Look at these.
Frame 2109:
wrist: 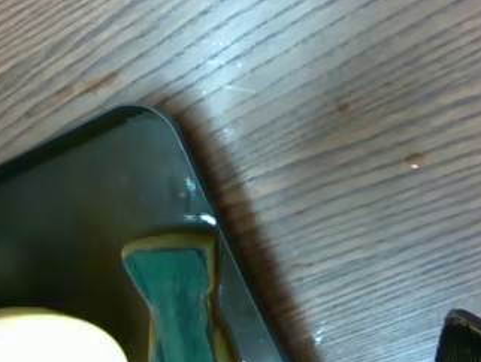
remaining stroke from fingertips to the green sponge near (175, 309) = 13.9 cm
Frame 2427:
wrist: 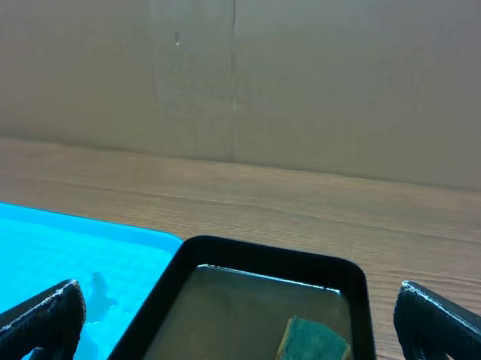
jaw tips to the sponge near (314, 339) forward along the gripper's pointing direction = 10.8 cm
